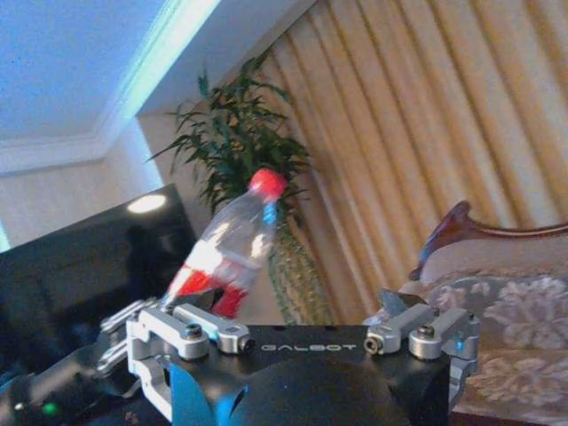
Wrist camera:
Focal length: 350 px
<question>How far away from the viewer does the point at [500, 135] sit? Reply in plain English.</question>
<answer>The depth of the point at [500, 135] is 70.0 in.</answer>
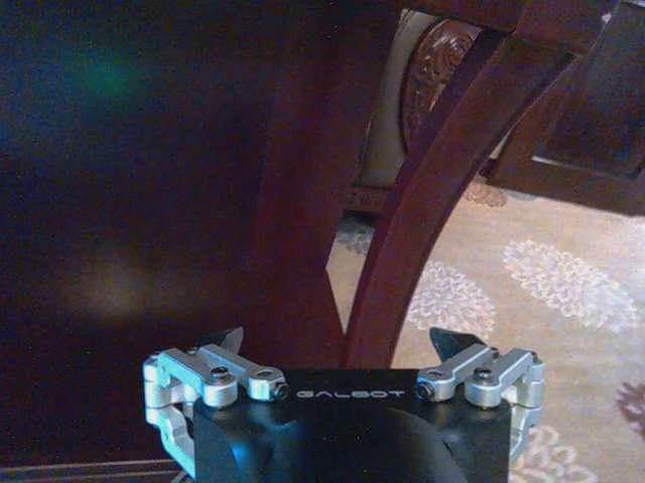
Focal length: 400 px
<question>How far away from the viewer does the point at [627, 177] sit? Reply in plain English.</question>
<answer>The depth of the point at [627, 177] is 69.8 in.</answer>
